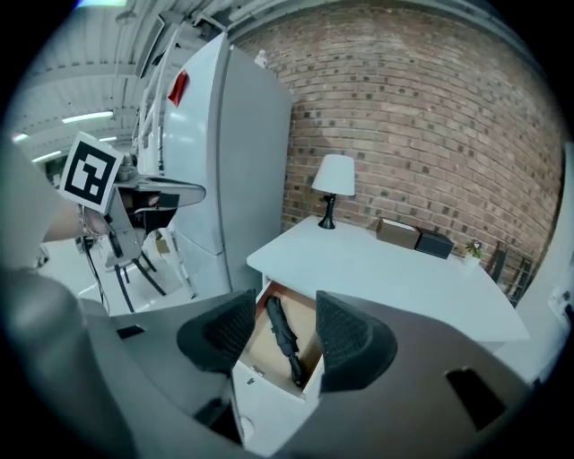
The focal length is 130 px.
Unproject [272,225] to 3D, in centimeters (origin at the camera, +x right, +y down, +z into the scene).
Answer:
(-9.7, -1.9, 82.5)

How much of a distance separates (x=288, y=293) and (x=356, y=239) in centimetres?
38.0

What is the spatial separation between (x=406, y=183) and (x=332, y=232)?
46.6 cm

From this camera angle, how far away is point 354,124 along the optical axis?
55.5cm

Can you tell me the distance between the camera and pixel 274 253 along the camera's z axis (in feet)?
1.469

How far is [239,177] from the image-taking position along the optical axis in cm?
49.1

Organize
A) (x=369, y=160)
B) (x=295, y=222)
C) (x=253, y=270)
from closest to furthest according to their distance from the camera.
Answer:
(x=369, y=160), (x=253, y=270), (x=295, y=222)

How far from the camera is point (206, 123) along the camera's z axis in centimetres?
29.6

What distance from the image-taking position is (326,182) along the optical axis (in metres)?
0.543

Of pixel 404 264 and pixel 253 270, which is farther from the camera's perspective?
pixel 253 270

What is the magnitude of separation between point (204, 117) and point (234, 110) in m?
0.117

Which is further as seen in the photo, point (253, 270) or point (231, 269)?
point (253, 270)

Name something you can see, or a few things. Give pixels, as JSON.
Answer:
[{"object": "open wooden drawer", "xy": [269, 394]}, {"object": "black folded umbrella", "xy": [291, 359]}]

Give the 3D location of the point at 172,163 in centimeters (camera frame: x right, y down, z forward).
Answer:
(-50.2, -28.3, 44.7)

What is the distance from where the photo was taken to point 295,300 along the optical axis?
0.502 meters

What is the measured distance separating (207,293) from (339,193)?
0.929m

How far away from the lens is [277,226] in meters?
0.889

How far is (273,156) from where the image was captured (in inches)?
25.19
